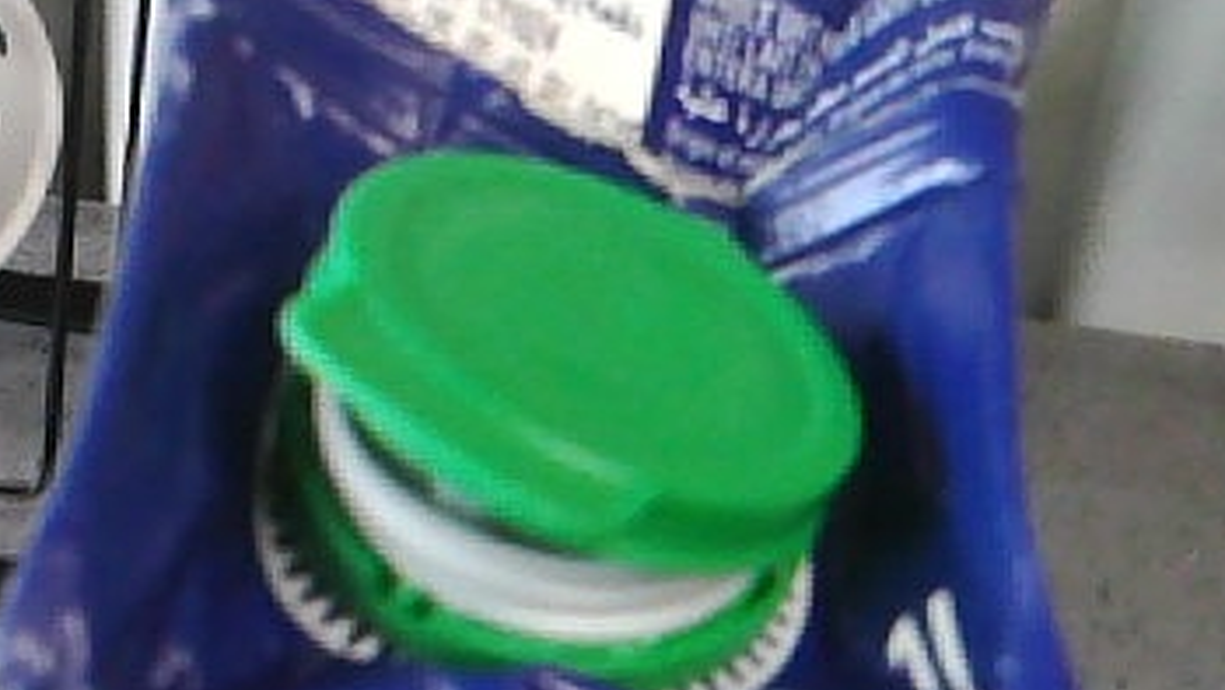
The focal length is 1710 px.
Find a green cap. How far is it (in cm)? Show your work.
Position in the image: (551, 337)
Edge pixels: (331, 236), (835, 488)
Size in the image = √((835 − 331)² + (488 − 236)²) = 563 px
Actual size ≈ 2.4 cm
Depth = focal length × actual size ÷ size in the image = 1710 × 2.4 ÷ 563 = 7.3 cm
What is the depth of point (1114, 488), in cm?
48.8
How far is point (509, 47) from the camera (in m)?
0.093
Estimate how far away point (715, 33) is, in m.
0.096
